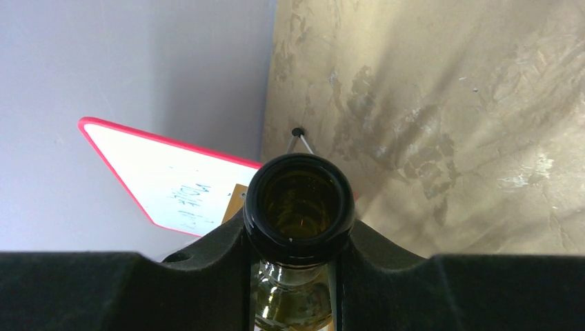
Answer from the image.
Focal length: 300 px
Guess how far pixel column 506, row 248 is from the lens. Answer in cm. Approx. 23.4 centimetres.
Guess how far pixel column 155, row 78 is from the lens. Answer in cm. Approx. 39.3 centimetres.
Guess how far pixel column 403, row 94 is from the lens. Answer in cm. Approx. 27.0 centimetres.
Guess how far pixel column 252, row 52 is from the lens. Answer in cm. Approx. 44.6 centimetres.
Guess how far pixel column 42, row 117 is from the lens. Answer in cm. Approx. 36.1 centimetres.
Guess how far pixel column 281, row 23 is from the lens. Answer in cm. Approx. 40.1 centimetres.
